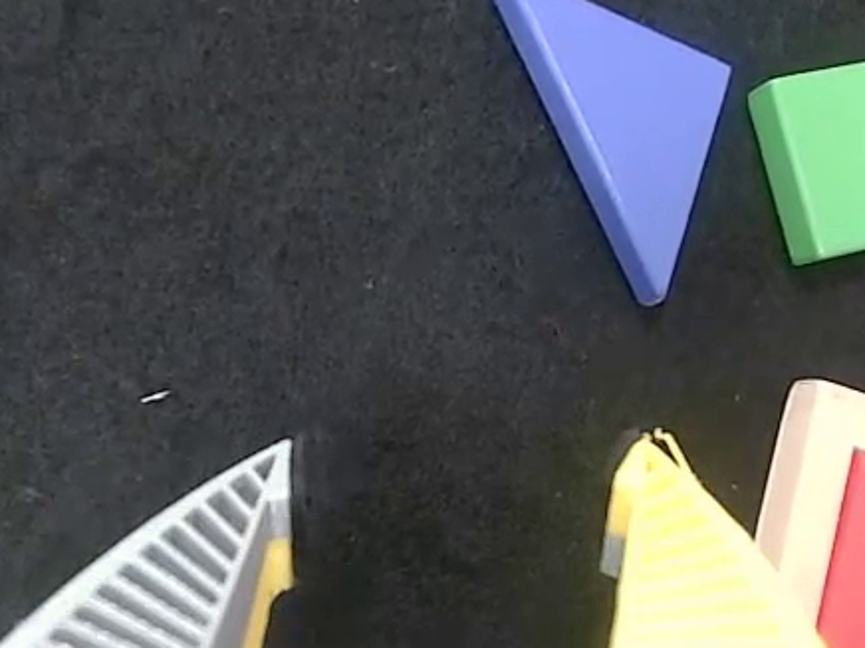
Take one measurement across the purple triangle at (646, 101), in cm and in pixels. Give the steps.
True span ~ 3.6 cm
Endpoints: (559, 143), (727, 63)
Apparent span = sqrt((727 - 559)**2 + (143 - 63)**2) = 186 px
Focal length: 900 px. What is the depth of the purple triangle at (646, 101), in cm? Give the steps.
Distance = focal length * true span / apparent span = 900 * 3.6 / 186 = 17.4 cm
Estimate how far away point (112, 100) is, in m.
0.151
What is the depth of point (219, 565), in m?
0.106
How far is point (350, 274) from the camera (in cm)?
15.5
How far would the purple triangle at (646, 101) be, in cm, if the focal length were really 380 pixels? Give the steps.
Distance = focal length * true span / apparent span = 380 * 3.6 / 186 = 7.4 cm
